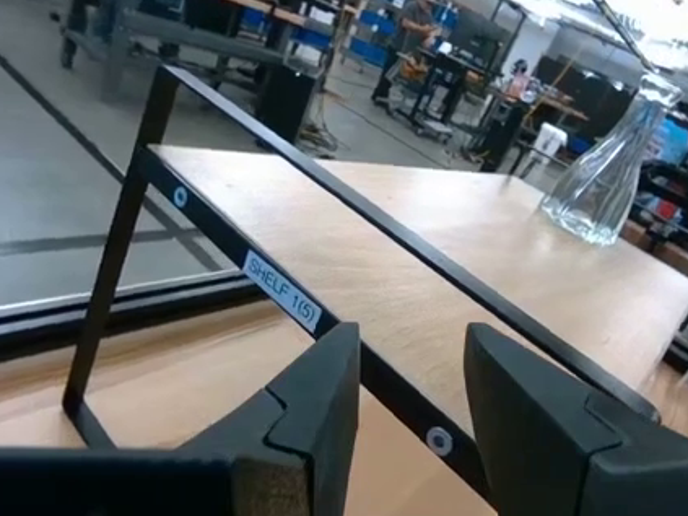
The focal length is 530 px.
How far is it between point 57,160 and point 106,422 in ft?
8.11

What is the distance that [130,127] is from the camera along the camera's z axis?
306.6 centimetres

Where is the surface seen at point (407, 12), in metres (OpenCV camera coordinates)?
(0.592, -2.275, 4.831)

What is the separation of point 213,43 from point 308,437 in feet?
12.80

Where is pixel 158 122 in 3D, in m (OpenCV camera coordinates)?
(-0.073, -0.053, 0.212)

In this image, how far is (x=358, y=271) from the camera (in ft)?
0.63

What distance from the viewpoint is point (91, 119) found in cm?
293.1

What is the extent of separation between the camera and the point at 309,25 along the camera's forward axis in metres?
3.81

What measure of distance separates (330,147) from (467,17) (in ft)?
6.40

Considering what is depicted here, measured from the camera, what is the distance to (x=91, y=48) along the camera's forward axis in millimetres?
3382

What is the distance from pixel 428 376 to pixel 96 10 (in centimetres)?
411.1

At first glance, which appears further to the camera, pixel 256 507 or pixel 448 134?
pixel 448 134

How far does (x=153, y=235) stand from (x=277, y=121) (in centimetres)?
184.1

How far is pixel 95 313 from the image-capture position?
0.26m

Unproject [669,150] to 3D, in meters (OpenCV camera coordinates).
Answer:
(1.089, -0.359, 1.695)

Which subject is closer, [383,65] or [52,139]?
[52,139]

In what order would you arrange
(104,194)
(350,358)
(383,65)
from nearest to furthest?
(350,358), (104,194), (383,65)

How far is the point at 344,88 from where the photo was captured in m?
4.97

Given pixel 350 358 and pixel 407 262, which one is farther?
pixel 407 262

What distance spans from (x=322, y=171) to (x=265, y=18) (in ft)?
13.18

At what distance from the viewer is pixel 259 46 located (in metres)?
3.81

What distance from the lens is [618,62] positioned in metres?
4.35

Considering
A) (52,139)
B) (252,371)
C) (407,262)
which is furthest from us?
(52,139)
